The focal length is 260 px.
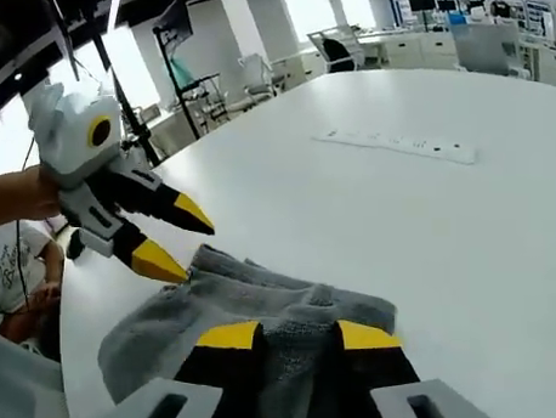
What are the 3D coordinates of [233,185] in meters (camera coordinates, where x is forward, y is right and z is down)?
(0.423, -0.074, -0.040)

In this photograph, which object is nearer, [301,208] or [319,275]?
[319,275]

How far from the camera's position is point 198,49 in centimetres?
390.7

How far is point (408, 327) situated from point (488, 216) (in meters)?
0.14

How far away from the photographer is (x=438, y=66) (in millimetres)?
1768

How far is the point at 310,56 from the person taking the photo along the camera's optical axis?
3155mm

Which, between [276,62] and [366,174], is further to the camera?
[276,62]

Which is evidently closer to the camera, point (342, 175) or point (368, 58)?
point (342, 175)

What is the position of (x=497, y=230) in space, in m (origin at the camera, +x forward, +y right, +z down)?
(0.175, 0.206, 0.020)

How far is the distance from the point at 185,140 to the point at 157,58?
7.617ft

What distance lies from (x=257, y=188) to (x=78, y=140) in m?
0.27

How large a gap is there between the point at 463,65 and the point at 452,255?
2.19 meters

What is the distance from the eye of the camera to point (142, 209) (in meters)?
0.22

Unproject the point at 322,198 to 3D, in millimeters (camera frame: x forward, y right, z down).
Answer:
(311, 54, -13)

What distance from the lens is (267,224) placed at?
1.008 feet

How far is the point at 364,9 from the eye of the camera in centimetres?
470.0

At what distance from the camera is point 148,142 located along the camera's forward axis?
34.59 inches

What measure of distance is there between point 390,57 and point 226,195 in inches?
107.94

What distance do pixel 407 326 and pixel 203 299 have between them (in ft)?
0.56

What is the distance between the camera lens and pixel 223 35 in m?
4.05

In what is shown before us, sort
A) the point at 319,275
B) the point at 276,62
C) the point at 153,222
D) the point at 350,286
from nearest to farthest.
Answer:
the point at 350,286
the point at 319,275
the point at 153,222
the point at 276,62

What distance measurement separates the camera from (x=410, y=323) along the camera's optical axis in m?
0.15

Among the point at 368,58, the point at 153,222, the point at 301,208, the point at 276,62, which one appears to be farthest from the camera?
the point at 276,62
